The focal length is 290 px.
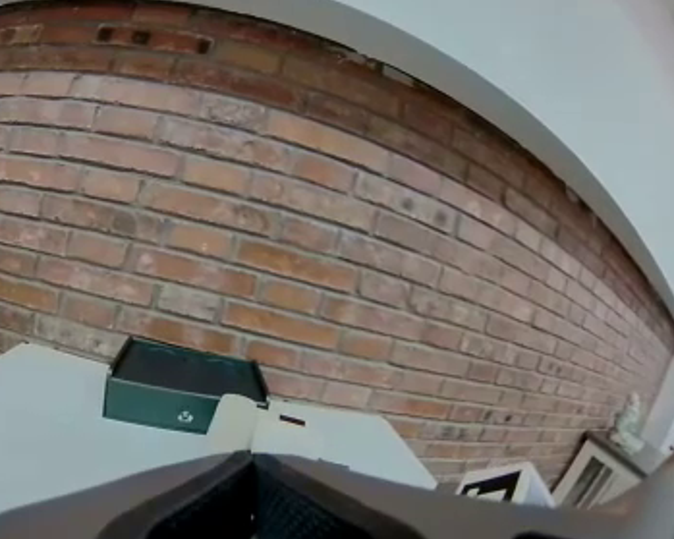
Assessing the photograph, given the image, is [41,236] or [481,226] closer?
[41,236]

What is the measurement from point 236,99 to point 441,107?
16.51 inches

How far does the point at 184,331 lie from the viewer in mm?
474

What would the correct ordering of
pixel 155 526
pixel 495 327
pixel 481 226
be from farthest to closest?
pixel 495 327 → pixel 481 226 → pixel 155 526

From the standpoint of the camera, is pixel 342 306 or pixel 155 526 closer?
pixel 155 526

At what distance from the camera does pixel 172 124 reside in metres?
0.436

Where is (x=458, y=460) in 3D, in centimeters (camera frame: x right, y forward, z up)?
(39.3, 77.2, -54.7)

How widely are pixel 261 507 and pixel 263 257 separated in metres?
0.459

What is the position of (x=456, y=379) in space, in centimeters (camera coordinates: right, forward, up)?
(30.9, 70.9, -26.4)

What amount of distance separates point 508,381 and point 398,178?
642 mm

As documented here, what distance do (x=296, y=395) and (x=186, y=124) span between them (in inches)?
22.19

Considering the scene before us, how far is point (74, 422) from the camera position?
0.255 meters

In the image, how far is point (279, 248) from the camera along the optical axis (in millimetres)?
521

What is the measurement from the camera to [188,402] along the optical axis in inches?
13.60

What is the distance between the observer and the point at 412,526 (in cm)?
5.7

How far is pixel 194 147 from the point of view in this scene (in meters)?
0.453

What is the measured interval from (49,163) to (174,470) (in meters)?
0.605

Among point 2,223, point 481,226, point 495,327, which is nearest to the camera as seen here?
point 2,223

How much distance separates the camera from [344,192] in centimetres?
55.5

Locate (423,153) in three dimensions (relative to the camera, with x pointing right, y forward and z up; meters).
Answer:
(0.182, 0.604, 0.236)

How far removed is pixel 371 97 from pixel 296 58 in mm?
159

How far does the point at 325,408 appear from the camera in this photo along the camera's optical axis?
59.2 cm

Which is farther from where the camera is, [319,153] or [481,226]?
[481,226]
